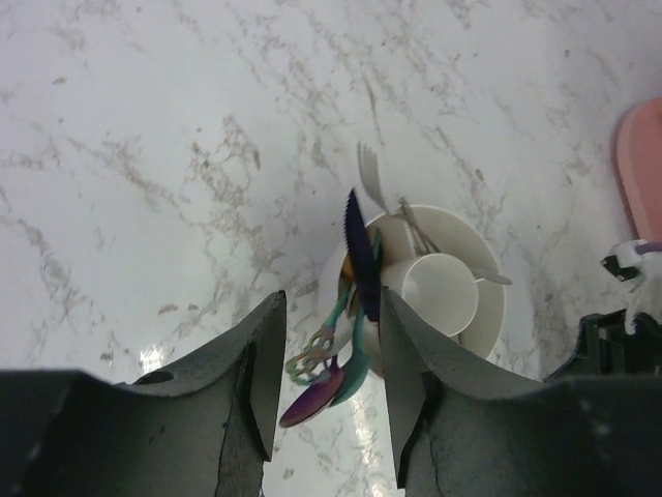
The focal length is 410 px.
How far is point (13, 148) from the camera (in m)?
0.346
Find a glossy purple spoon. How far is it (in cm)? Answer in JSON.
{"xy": [318, 396], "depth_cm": 23.5}
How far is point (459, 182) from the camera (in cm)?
45.7
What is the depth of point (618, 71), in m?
0.550
